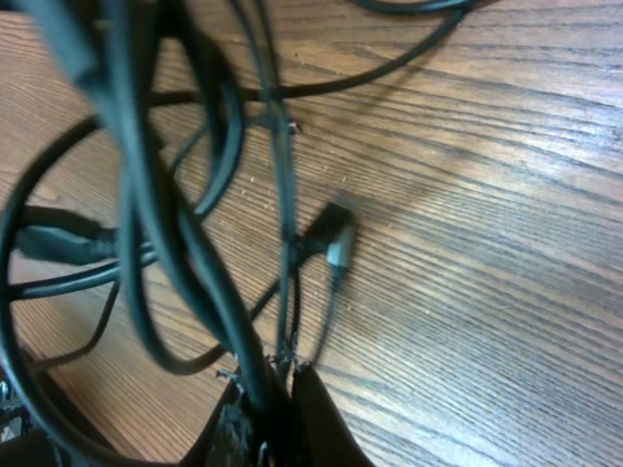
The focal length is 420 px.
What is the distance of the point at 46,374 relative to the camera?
45.1 centimetres

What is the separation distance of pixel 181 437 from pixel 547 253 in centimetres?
29.0

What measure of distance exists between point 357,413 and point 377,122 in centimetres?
15.7

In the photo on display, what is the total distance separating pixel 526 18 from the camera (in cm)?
17.4

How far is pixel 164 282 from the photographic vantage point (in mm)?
319

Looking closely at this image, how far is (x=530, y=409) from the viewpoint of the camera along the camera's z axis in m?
0.186

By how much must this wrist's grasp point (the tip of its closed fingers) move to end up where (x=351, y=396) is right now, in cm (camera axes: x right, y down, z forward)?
(2.7, 5.6, 14.1)

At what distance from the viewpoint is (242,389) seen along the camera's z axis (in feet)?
0.249

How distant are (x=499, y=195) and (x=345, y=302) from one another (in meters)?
0.095

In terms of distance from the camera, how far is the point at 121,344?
360mm

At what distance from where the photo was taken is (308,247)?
24.1 cm

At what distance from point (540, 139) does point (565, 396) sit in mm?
106

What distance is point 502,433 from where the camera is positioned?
19.3 centimetres

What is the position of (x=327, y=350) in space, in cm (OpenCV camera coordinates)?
(0.9, 6.7, 24.1)

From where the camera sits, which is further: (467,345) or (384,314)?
(384,314)

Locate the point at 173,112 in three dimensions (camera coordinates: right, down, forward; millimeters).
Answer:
(-100, -88, 298)

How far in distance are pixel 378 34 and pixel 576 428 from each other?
0.197m

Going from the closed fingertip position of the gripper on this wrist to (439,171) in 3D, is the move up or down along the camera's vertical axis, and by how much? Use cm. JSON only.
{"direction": "up", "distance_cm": 6.3}

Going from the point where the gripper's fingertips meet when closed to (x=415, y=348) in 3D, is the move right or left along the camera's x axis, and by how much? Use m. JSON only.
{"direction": "right", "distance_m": 0.057}

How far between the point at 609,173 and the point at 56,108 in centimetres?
43.6

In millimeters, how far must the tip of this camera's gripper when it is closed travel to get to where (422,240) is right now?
129

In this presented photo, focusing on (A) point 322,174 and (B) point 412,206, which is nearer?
(B) point 412,206

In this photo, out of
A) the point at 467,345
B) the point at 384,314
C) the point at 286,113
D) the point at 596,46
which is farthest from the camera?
the point at 286,113

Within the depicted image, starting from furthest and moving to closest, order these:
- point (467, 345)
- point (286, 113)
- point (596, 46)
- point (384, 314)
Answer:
point (286, 113) > point (384, 314) > point (467, 345) > point (596, 46)

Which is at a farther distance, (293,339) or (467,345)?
(293,339)

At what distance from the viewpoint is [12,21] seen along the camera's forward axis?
0.429 m

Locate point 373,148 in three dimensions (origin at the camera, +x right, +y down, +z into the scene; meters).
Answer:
(0.031, -0.043, 0.216)
